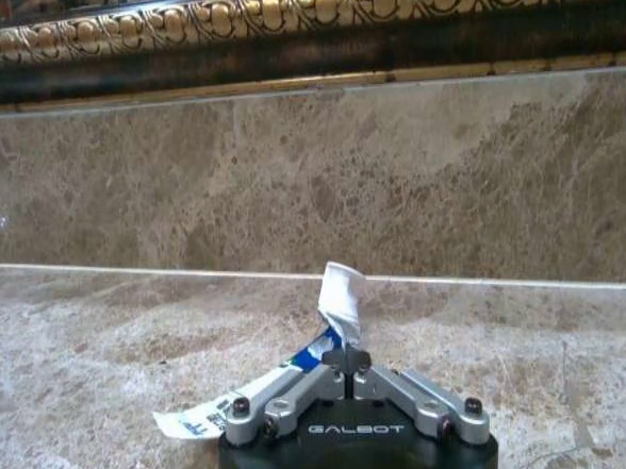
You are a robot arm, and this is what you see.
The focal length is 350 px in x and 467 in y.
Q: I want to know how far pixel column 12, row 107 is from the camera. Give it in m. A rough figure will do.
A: Approximately 0.35 m.
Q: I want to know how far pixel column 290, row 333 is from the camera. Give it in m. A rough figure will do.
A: Approximately 0.26 m.
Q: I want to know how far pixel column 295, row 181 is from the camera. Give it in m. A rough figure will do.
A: Approximately 0.29 m.
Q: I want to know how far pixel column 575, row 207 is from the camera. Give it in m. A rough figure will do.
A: Approximately 0.24 m.
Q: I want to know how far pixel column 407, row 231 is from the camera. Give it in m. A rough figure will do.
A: Approximately 0.28 m.
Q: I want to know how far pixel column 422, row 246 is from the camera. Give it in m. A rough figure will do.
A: Approximately 0.28 m.
